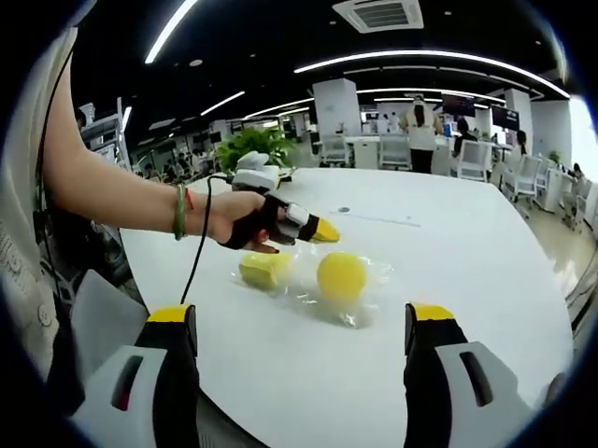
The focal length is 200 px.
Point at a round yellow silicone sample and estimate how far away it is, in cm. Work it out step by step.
Location: (341, 271)
Edges: (318, 275), (366, 279)
Apparent span = sqrt((366 - 318)^2 + (279 - 275)^2) = 48 px
Real span: about 7.6 cm
Depth = focal length * real span / apparent span = 200 * 7.6 / 48 = 31.7 cm
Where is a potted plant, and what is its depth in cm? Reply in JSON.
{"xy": [268, 142], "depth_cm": 80.4}
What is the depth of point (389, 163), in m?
2.848
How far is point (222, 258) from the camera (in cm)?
48.5
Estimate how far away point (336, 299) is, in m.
0.298
